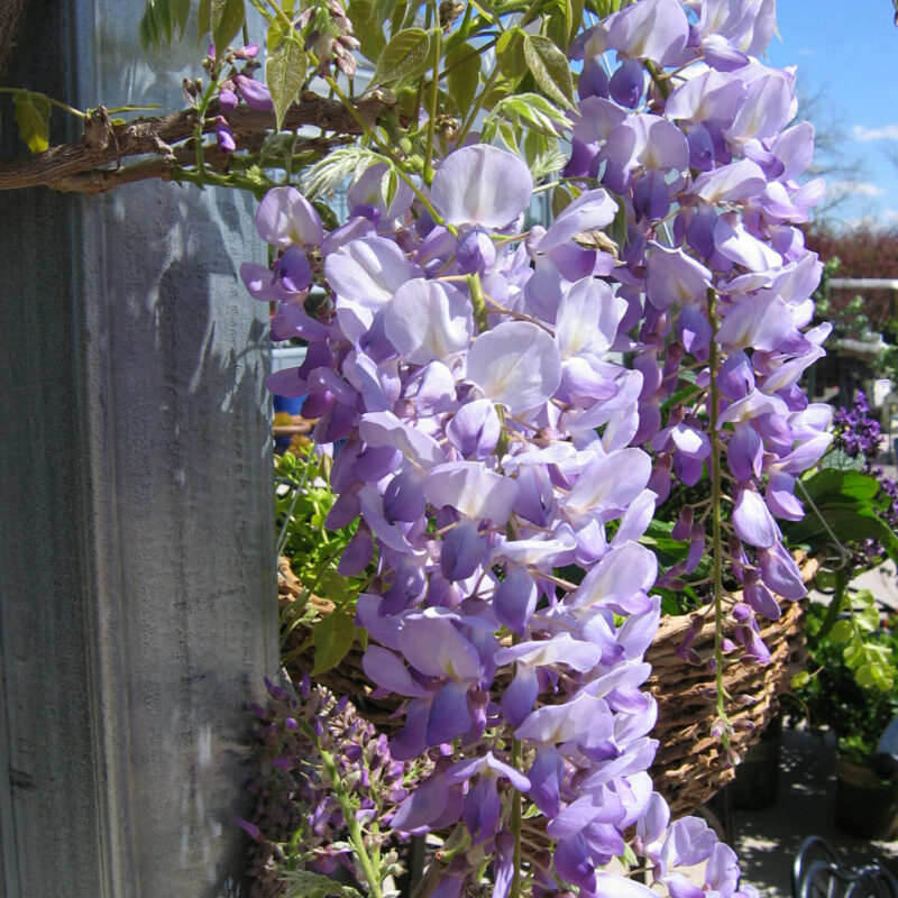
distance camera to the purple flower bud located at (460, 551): 22.1 inches.
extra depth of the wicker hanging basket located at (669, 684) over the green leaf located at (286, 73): 8.6 inches.
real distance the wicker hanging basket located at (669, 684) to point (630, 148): 13.1 inches.
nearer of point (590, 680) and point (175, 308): Point (590, 680).
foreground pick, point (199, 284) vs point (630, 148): Point (630, 148).
